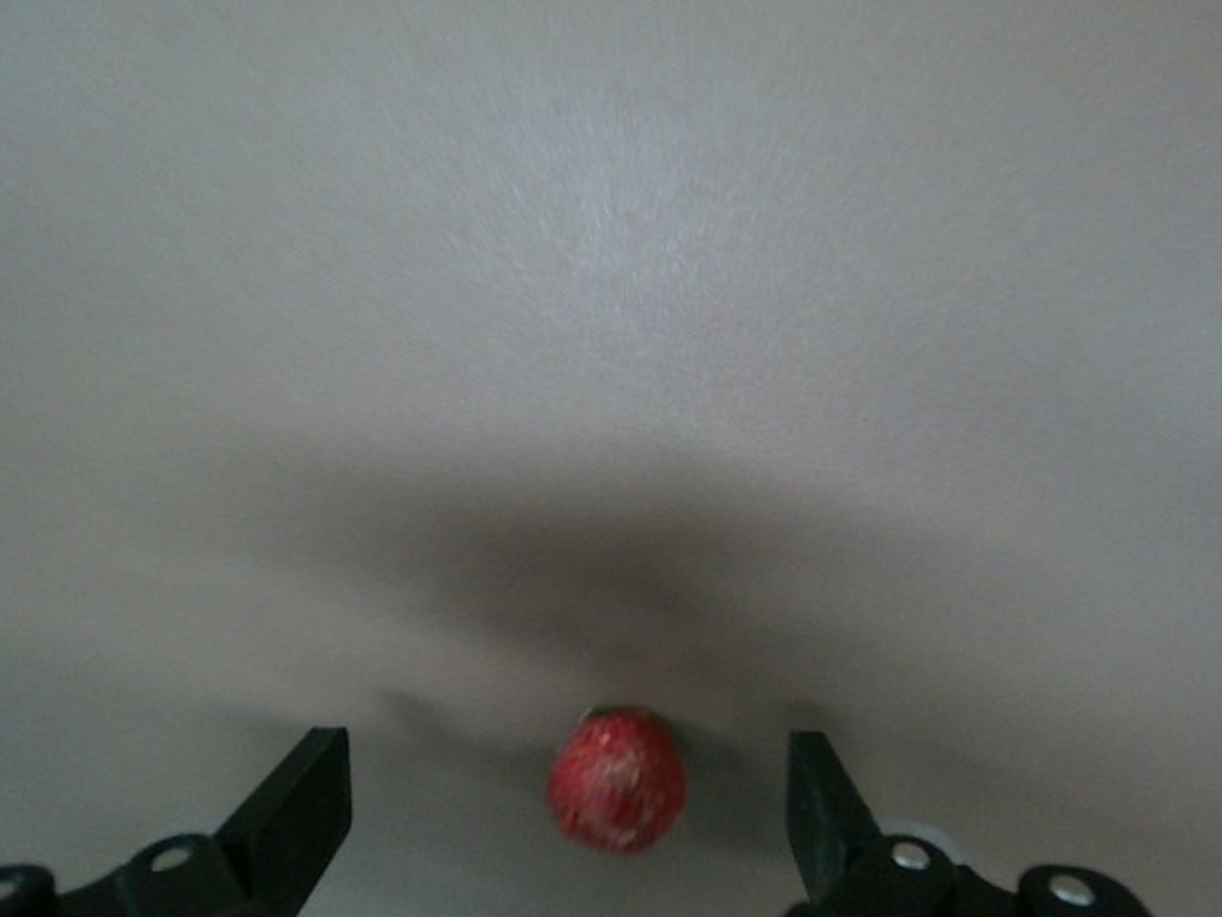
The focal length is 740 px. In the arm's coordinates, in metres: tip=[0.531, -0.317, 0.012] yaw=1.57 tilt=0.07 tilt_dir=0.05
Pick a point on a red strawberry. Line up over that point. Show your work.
Red strawberry: pixel (617, 784)
Spot straight below the gripper: (571, 738)
Error right in the picture: about 0.010 m
Error up in the picture: about -0.007 m
Picture right, in the arm's axes = (cos(yaw), sin(yaw)) = (cos(1.57), sin(1.57)) = (0.001, 1.000)
Picture up, in the arm's axes = (-sin(yaw), cos(yaw)) = (-1.000, 0.001)
Move = error right * picture right + error up * picture up = 0.010 * (0.001, 1.000) + (-0.007) * (-1.000, 0.001) = (0.007, 0.010) m
New position = tip + move = (0.531, -0.317) + (0.007, 0.010) = (0.538, -0.307) m
Distance to move = sqrt(0.007^2 + 0.010^2) = 0.012 m
Lined up to begin with (within 0.02 m)? 0.012 < 0.02, so yes
